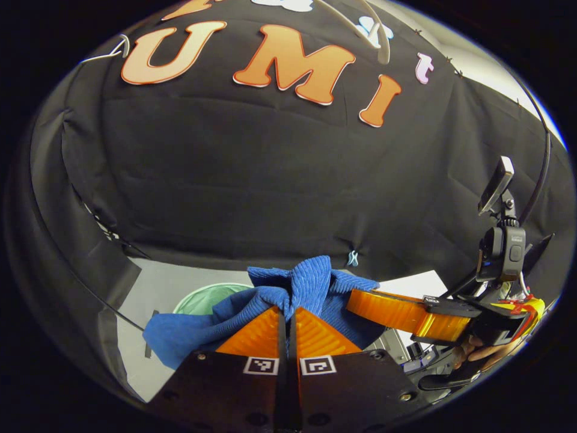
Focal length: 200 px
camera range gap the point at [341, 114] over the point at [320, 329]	0.41 m
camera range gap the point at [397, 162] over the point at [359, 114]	0.13 m
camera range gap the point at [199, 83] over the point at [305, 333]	0.24 m
